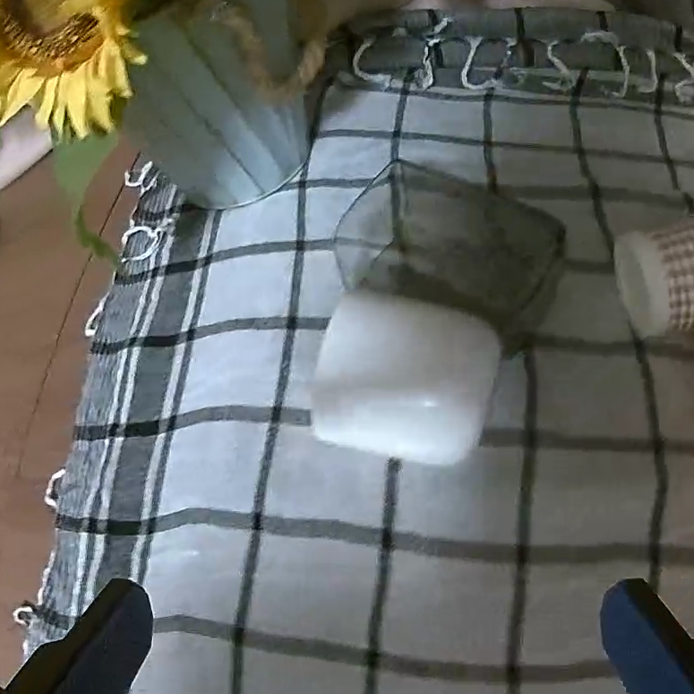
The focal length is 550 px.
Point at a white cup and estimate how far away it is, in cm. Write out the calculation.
Location: (405, 379)
Opposite edges: (319, 359), (489, 399)
Apparent span = √((489 − 319)² + (399 − 359)²) = 175 px
Actual span ≈ 6.5 cm
Distance = focal length × actual span / apparent span = 550 × 6.5 / 175 = 20.4 cm
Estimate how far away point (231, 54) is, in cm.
21.1
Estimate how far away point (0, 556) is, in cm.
27.1
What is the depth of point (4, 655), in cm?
24.7
